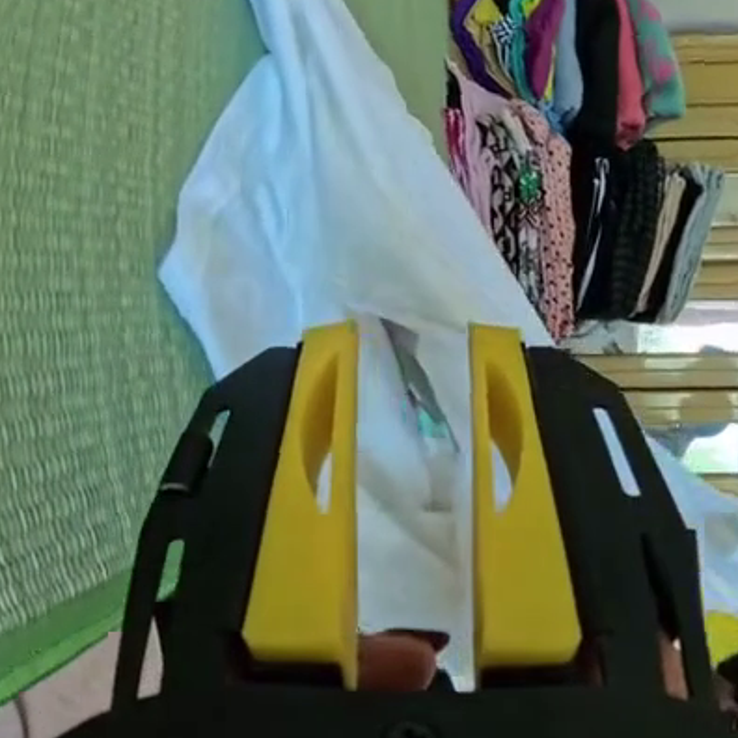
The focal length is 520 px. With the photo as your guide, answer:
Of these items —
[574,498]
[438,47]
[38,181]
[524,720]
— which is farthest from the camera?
[438,47]

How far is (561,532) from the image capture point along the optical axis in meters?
0.074

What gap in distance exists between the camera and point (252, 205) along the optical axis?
28.8cm

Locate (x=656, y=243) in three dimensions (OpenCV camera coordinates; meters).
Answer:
(0.660, -0.289, 1.079)

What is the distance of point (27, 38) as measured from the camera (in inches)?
6.46

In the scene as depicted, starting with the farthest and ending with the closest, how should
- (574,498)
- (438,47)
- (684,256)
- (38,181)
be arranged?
1. (684,256)
2. (438,47)
3. (38,181)
4. (574,498)

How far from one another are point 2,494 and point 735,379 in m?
1.732

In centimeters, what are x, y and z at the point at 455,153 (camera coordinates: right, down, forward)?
(11.9, -30.4, 70.2)

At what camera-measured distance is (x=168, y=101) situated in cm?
24.0

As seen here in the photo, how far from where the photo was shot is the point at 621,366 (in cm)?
150.3

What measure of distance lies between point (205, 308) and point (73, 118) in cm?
11.0

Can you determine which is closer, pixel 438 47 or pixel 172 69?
pixel 172 69

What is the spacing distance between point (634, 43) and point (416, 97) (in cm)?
84.5

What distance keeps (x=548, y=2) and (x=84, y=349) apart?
0.812 meters

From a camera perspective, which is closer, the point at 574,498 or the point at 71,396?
the point at 574,498

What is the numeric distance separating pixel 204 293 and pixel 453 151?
55.5 centimetres

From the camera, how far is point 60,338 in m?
0.193

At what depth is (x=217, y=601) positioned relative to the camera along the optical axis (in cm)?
6.9

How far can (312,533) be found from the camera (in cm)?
7.7

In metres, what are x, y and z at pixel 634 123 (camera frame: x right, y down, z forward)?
(0.633, -0.593, 1.088)

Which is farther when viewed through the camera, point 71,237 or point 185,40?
point 185,40

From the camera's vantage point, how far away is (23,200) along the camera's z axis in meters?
0.175

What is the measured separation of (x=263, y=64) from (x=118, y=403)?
22.4 cm
